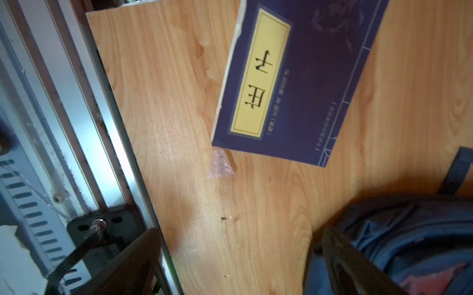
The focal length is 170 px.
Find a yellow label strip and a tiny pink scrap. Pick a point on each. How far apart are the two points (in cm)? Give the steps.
Yellow label strip: at (261, 74), depth ≈ 14.4 cm
Tiny pink scrap: at (221, 165), depth ≈ 18.5 cm
Gap in the image plane ≈ 8.9 cm
Depth gap = 18.5 - 14.4 = 4.1 cm
Distance = √(gap in the image plane² + depth gap²) = √(8.9² + 4.1²) = 9.8 cm
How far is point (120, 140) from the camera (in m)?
0.170
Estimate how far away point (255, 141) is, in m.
0.160
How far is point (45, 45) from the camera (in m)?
0.145
